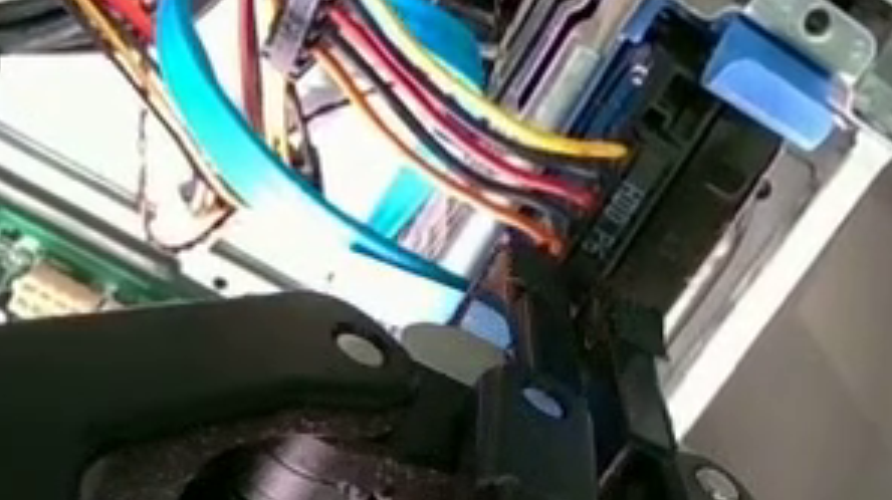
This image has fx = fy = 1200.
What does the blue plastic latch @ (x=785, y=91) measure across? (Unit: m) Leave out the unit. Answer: 0.010
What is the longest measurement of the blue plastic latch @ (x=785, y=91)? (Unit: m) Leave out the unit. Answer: 0.018
